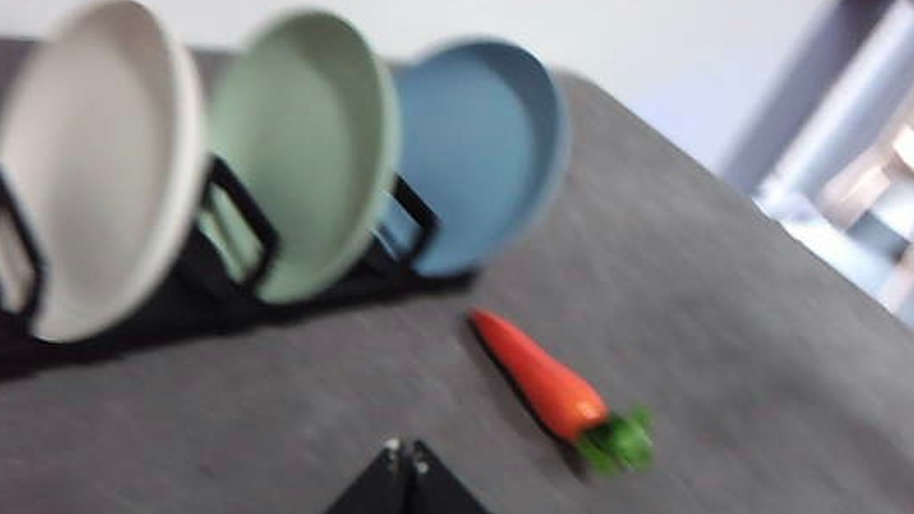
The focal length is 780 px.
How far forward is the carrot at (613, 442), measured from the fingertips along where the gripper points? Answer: 34.9 cm.
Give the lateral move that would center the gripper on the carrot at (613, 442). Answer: 14.0 cm right.
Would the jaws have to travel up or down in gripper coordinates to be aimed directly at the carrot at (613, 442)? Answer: Down.
